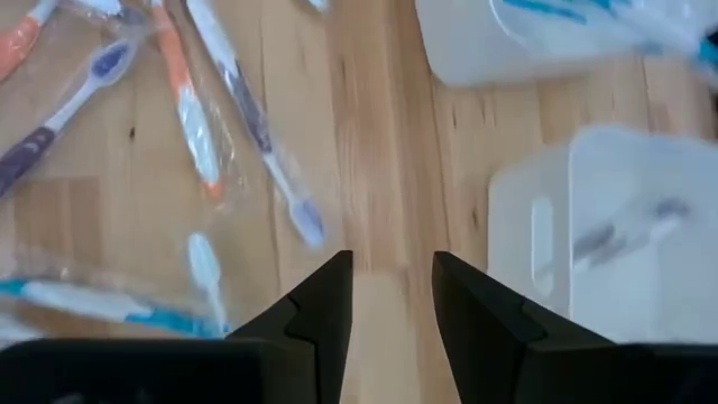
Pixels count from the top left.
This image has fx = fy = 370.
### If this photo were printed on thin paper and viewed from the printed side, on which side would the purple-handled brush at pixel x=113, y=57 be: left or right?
left

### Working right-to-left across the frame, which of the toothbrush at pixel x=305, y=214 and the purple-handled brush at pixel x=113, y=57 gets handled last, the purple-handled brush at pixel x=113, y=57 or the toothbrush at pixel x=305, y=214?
the purple-handled brush

